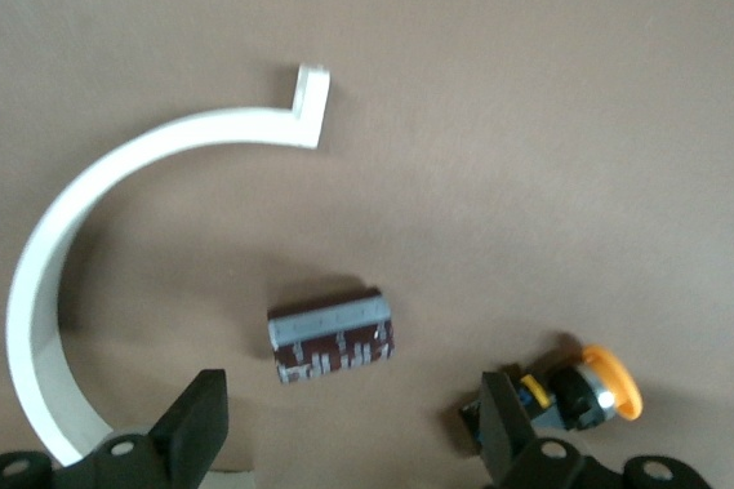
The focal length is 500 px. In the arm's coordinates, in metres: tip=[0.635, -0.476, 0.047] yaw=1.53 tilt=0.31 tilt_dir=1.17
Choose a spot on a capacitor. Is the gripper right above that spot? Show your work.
Capacitor: pixel (333, 334)
Where the gripper would land: (336, 367)
Offset right in the image ≈ -0.002 m
Offset up in the image ≈ 0.015 m
Image right, in the arm's axes = (cos(yaw), sin(yaw)) = (cos(1.53), sin(1.53)) = (0.041, 0.999)
Image up, in the arm's axes = (-sin(yaw), cos(yaw)) = (-0.999, 0.041)
Move = offset right · image right + offset up · image up = -0.002 · (0.041, 0.999) + 0.015 · (-0.999, 0.041) = (-0.015, -0.001) m
New position = tip + move = (0.635, -0.476) + (-0.015, -0.001) = (0.620, -0.477) m
Distance to move = √((-0.015)² + (-0.001)²) = 0.015 m
Lined up (within 0.02 m)? 0.015 < 0.02, so yes
